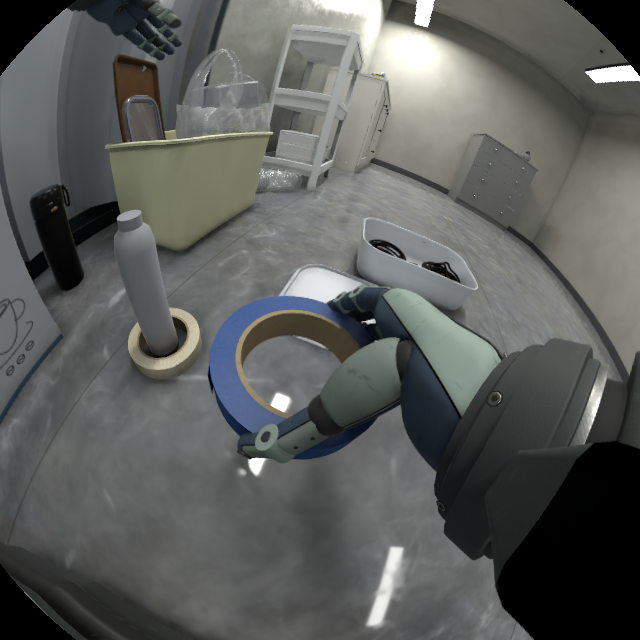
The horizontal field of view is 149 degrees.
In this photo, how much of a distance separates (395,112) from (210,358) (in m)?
3.36

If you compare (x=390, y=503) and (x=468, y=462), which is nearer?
(x=468, y=462)

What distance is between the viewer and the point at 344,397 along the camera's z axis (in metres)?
0.08

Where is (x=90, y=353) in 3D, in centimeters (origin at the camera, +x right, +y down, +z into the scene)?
(-35.5, 5.2, 25.3)

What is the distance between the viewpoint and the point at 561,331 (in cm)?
76.4

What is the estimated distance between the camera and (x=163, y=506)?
0.551 ft

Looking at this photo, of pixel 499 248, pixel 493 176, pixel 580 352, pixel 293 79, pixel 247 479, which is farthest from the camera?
pixel 493 176

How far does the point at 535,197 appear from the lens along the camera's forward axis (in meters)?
2.07

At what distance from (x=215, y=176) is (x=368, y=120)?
148.0 cm

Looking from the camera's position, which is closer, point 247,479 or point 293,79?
point 247,479

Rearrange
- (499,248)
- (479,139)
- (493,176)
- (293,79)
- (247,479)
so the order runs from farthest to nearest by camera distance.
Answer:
(493,176)
(479,139)
(499,248)
(293,79)
(247,479)

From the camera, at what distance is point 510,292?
31.99 inches

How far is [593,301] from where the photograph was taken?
1.28m

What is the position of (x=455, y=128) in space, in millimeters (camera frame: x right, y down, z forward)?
(1654, -2337, 1972)

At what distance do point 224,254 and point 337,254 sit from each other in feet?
0.91

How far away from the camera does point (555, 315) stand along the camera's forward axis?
2.879 feet

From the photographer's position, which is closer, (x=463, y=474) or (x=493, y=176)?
(x=463, y=474)

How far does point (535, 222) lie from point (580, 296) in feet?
4.73

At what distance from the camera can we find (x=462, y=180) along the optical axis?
6.969 feet

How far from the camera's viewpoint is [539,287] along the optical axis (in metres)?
1.11

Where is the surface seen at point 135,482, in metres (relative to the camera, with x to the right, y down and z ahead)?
(-0.209, 0.184, 0.173)

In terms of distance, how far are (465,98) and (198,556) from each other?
148.48 inches

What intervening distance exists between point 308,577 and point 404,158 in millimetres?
3443
